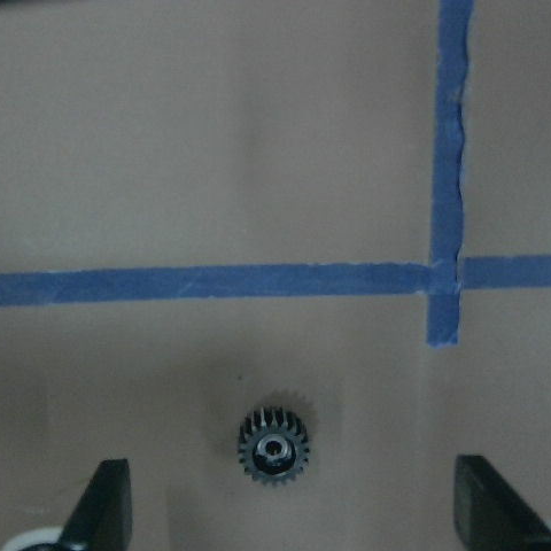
A gripper closing on the small dark toothed bearing gear needs an opening of about 2.2 cm.
